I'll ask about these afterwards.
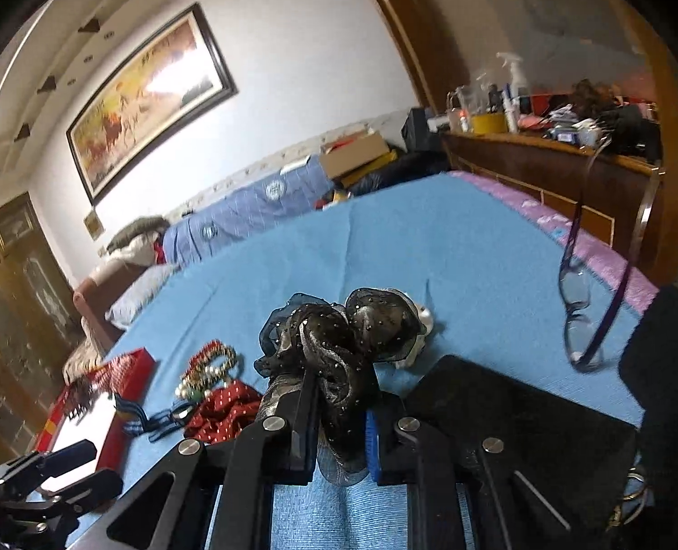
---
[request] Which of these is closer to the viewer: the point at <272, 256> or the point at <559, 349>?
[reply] The point at <559, 349> is nearer the lens.
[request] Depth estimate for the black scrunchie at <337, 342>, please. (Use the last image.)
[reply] The depth is 10.4 centimetres.
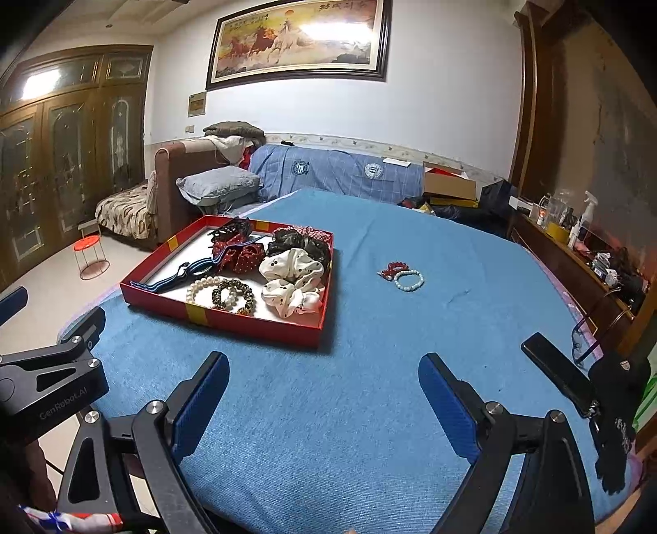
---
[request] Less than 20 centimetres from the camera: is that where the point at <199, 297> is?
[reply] No.
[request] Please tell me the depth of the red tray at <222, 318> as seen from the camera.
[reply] 25.3 centimetres or so.
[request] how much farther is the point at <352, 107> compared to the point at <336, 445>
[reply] That's about 156.6 centimetres.
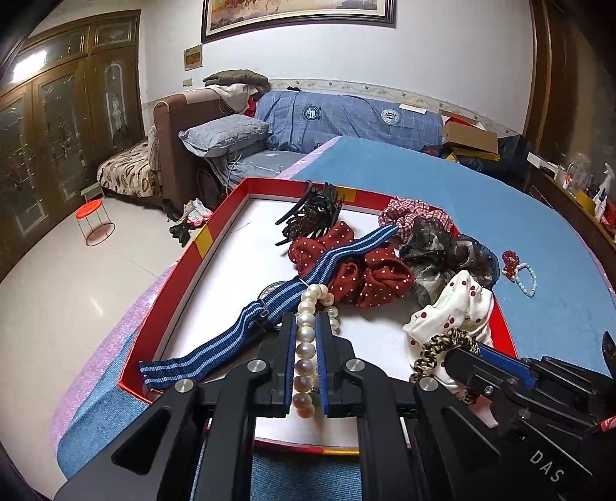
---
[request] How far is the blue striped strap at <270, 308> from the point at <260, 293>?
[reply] That's roughly 3.4 centimetres.
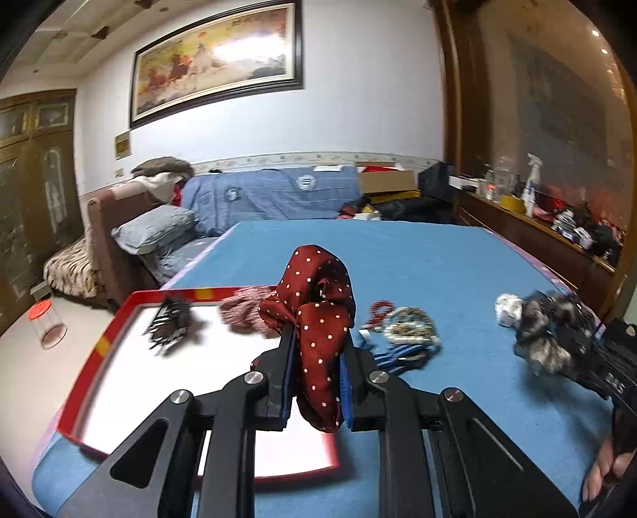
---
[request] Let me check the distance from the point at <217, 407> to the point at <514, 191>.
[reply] Roughly 119.4 centimetres.
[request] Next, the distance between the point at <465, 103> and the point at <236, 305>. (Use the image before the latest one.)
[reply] That's roughly 207.4 centimetres.
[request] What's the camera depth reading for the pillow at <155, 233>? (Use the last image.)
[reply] Roughly 135.4 centimetres from the viewpoint.
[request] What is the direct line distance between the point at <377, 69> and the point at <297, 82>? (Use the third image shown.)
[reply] 70.6 centimetres
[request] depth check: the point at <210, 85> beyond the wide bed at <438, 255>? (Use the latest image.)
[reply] Yes.
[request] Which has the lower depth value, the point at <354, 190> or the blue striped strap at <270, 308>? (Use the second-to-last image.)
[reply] the blue striped strap at <270, 308>
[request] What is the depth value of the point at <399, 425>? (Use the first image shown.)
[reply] It's about 7.1 centimetres away.
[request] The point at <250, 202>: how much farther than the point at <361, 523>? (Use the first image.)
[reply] Roughly 161.4 centimetres.
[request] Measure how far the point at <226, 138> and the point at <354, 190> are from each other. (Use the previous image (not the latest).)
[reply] The distance is about 138.4 centimetres.
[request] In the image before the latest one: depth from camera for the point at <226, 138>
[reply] Its depth is about 133.2 centimetres.
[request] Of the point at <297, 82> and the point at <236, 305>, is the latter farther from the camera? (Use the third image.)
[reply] No.
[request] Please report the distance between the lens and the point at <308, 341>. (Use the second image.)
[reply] Its depth is about 25.8 centimetres.
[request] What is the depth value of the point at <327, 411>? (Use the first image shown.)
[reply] I'd say 8.8 centimetres.
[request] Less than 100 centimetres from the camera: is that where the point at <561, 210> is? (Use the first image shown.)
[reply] Yes.
